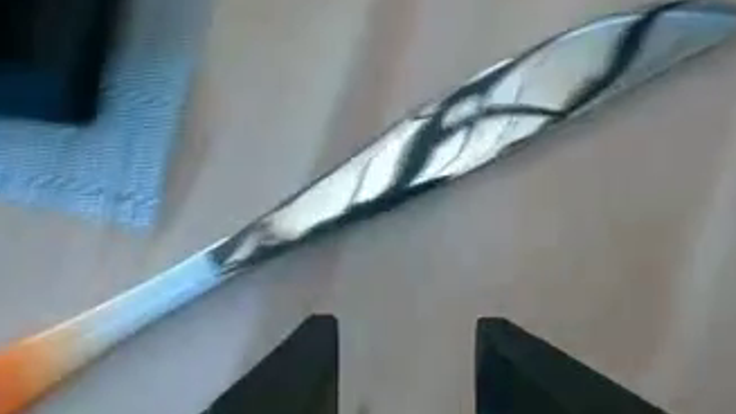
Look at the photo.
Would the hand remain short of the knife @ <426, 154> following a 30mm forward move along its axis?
Yep
